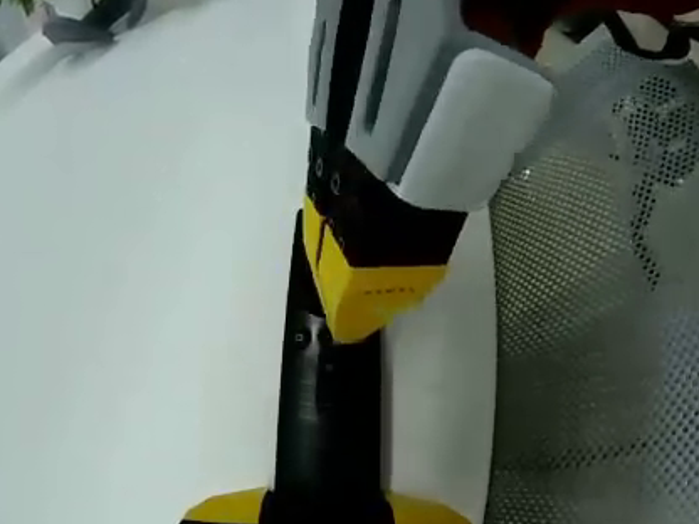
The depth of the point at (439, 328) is 0.151 meters.
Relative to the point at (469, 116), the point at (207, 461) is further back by 0.069 meters.
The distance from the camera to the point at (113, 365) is 0.132 meters.
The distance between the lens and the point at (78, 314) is 0.143 meters.
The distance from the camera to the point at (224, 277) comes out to 0.159 meters.
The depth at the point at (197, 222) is 0.174 meters.
